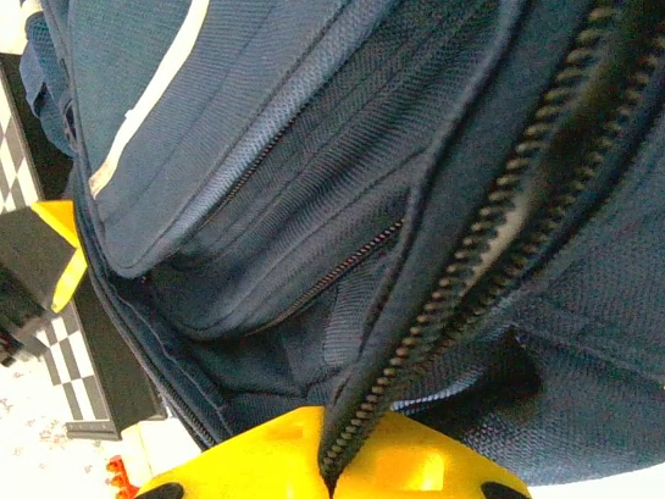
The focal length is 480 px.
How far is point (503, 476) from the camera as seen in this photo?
0.065 m

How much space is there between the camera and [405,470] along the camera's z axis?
0.234 feet

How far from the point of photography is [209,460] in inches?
2.76

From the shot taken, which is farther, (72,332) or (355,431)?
(72,332)

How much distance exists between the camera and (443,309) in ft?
0.207

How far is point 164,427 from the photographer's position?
0.425 meters

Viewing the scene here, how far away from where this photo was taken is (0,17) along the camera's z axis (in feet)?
1.733

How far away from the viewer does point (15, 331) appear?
231mm

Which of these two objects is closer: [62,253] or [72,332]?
[62,253]

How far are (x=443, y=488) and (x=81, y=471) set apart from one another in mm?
681

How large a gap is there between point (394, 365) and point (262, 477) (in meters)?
0.024

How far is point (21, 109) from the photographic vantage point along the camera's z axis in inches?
15.91

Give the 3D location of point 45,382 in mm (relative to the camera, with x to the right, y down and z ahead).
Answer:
(-356, 165, 583)

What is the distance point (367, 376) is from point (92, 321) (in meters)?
0.390

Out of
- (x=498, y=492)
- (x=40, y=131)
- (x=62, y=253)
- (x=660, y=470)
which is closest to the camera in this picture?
(x=498, y=492)

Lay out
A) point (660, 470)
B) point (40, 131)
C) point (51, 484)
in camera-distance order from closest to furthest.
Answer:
point (660, 470) → point (40, 131) → point (51, 484)

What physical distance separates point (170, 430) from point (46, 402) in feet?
0.884

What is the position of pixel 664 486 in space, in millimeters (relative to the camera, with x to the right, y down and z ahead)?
(101, 72, 145)

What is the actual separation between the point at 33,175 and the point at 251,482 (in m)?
0.427

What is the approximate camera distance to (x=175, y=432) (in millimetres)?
408

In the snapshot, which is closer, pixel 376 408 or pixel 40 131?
pixel 376 408

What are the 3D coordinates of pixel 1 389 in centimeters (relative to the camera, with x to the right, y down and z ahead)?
(-38.9, 16.5, 55.0)
